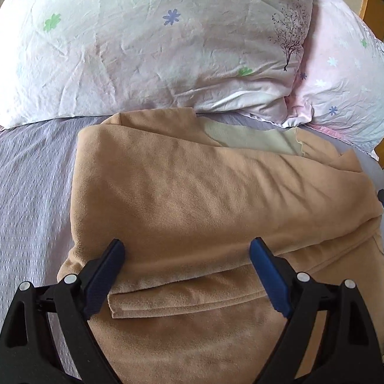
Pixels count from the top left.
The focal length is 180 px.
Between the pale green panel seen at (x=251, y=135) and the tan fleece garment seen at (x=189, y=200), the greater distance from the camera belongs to the pale green panel.
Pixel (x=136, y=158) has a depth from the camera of six inches.
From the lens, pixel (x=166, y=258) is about four inches away.
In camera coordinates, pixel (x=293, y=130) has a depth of ten inches.
